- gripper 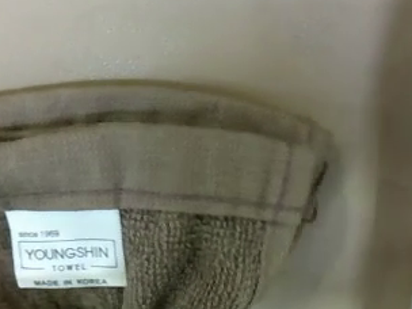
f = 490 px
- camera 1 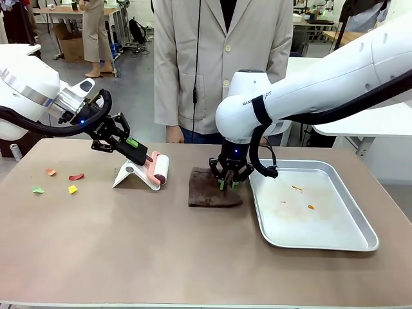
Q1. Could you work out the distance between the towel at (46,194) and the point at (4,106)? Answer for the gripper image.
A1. around 2.6 cm

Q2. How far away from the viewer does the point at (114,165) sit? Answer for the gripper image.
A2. around 11.4 cm

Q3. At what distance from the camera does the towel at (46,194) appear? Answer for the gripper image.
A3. around 11.6 cm

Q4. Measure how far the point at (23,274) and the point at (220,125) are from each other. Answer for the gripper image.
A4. around 6.4 cm

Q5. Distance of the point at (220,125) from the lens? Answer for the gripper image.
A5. around 11.8 cm

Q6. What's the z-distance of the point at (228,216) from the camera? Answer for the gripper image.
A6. around 11.6 cm

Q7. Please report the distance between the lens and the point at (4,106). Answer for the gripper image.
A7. around 11.9 cm

